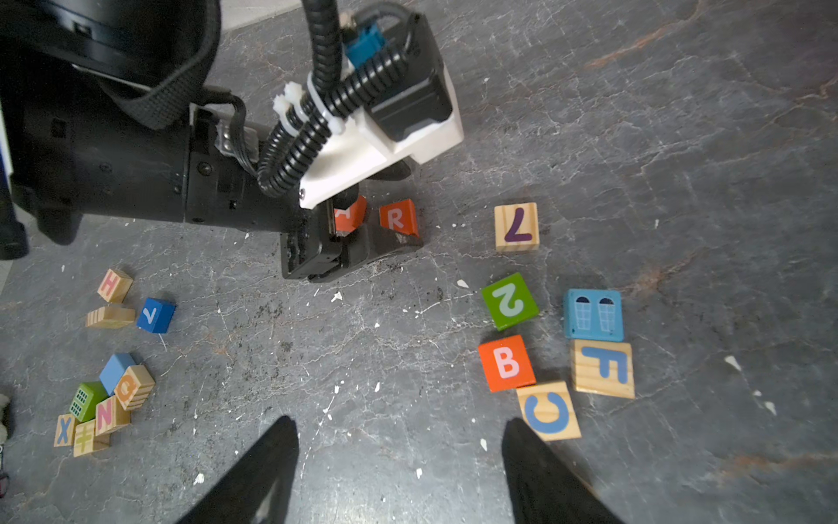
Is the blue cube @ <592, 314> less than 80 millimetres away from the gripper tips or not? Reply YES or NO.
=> NO
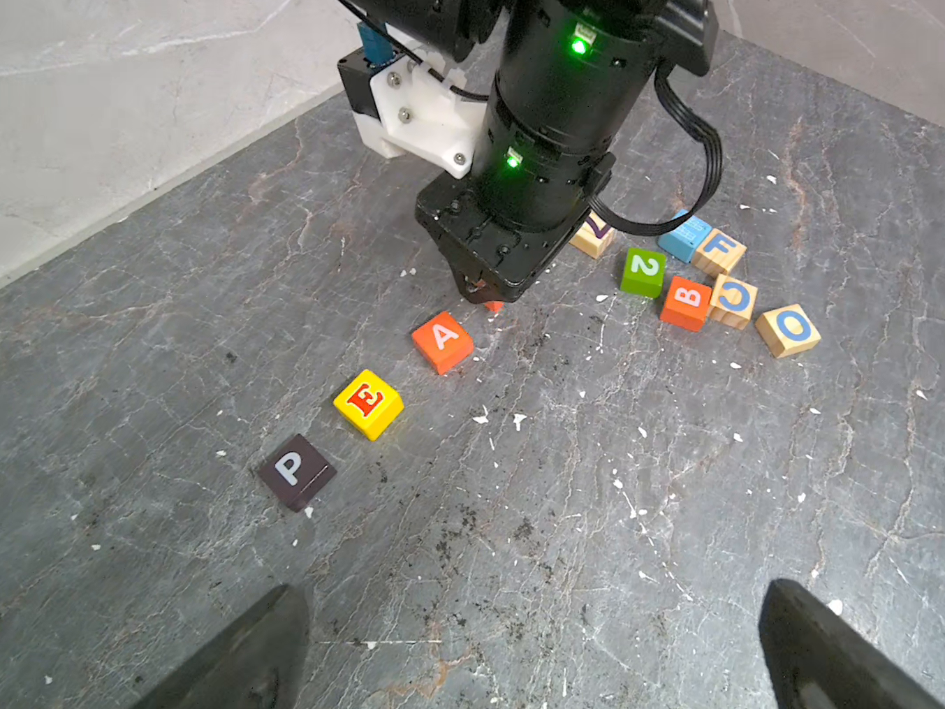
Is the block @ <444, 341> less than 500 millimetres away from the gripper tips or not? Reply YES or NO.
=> YES
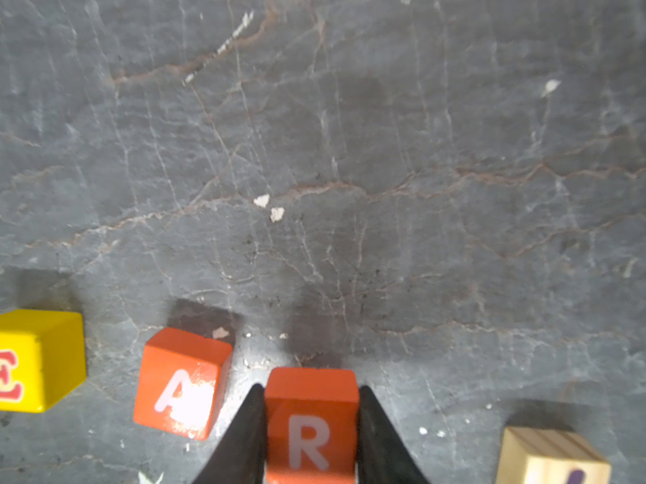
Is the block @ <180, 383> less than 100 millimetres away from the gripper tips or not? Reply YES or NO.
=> YES
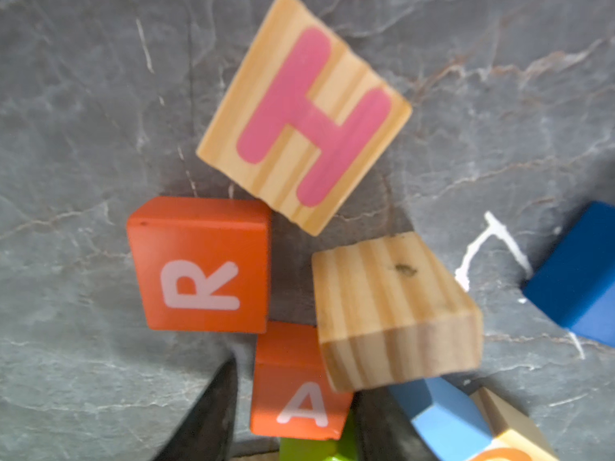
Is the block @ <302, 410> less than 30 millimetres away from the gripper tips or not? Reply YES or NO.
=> YES
